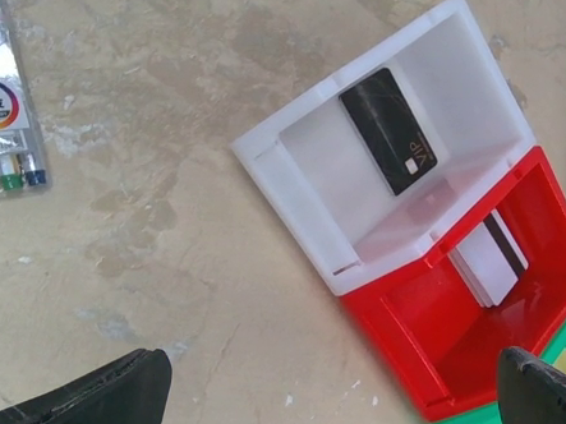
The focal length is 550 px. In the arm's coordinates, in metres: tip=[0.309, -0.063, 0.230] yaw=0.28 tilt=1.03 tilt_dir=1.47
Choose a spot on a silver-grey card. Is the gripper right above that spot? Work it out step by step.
Silver-grey card: pixel (488, 261)
Where the gripper would land: (154, 336)
Error right in the picture ≈ 0.256 m
Error up in the picture ≈ 0.058 m
Picture right, in the arm's axes = (cos(yaw), sin(yaw)) = (cos(0.28), sin(0.28)) = (0.961, 0.276)
Picture up, in the arm's axes = (-sin(yaw), cos(yaw)) = (-0.276, 0.961)
Move = error right × picture right + error up × picture up = 0.256 × (0.961, 0.276) + 0.058 × (-0.276, 0.961) = (0.230, 0.126) m
Target = tip + move = (0.309, -0.063) + (0.230, 0.126) = (0.539, 0.063) m
Distance to move = √(0.230² + 0.126²) = 0.262 m
Lined up (within 0.02 m)? 0.262 ≥ 0.02, so no
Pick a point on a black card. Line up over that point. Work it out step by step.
Black card: pixel (389, 129)
Where the gripper would land: (154, 336)
Error right in the picture ≈ 0.164 m
Error up in the picture ≈ 0.156 m
Picture right, in the arm's axes = (cos(yaw), sin(yaw)) = (cos(0.28), sin(0.28)) = (0.961, 0.276)
Picture up, in the arm's axes = (-sin(yaw), cos(yaw)) = (-0.276, 0.961)
Move = error right × picture right + error up × picture up = 0.164 × (0.961, 0.276) + 0.156 × (-0.276, 0.961) = (0.115, 0.195) m
Target = tip + move = (0.309, -0.063) + (0.115, 0.195) = (0.424, 0.132) m
Distance to move = √(0.115² + 0.195²) = 0.226 m
Lined up before the move (within 0.02 m)? 0.226 ≥ 0.02, so no
